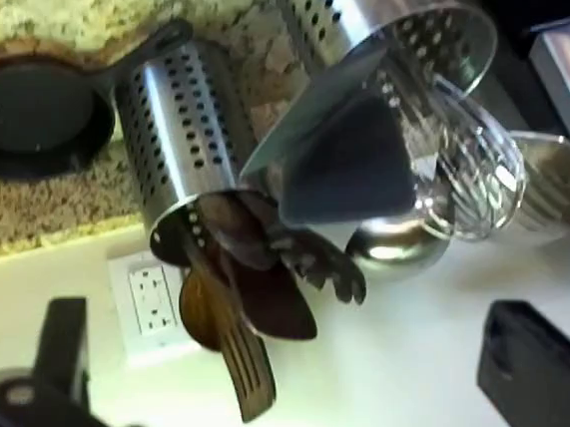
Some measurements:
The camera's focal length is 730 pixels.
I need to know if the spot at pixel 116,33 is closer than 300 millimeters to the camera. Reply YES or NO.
NO

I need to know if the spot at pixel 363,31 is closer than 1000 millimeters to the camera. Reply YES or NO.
YES

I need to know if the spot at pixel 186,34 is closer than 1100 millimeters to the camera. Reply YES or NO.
YES

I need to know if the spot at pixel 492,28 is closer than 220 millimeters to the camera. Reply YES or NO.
NO

